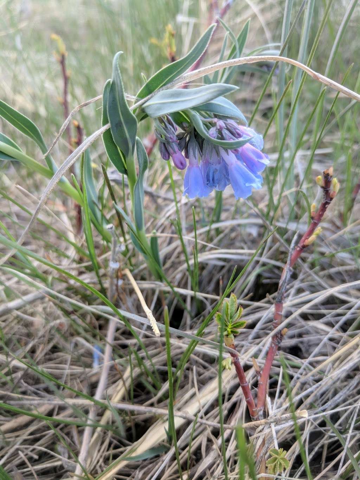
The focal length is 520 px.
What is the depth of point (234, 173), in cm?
21.7
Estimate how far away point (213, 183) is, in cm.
21.8
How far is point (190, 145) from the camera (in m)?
0.22
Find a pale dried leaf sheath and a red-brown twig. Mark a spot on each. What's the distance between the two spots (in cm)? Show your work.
Pale dried leaf sheath: pixel (143, 302), depth ≈ 21.9 cm
Red-brown twig: pixel (285, 279), depth ≈ 21.0 cm
Offset across the image ≈ 5.9 cm
Depth offset = 21.9 − 21.0 = 0.9 cm
Distance = √(offset across the image² + depth offset²) = √(5.9² + 0.9²) = 6.0 cm
